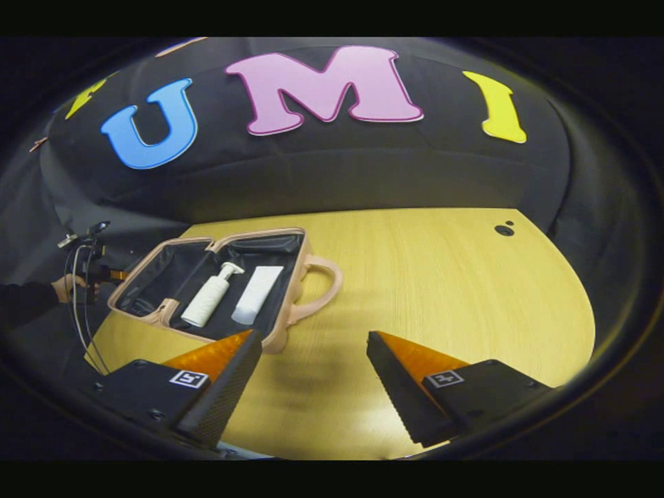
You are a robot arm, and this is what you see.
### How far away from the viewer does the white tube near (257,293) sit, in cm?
33.9 centimeters

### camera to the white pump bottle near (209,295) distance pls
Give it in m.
0.325 meters

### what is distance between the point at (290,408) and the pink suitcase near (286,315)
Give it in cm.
15.7 centimeters

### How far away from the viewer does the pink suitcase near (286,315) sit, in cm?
28.4 centimeters

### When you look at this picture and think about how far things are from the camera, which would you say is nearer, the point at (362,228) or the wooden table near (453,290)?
The wooden table near (453,290)

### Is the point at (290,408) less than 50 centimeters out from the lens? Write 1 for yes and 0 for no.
1

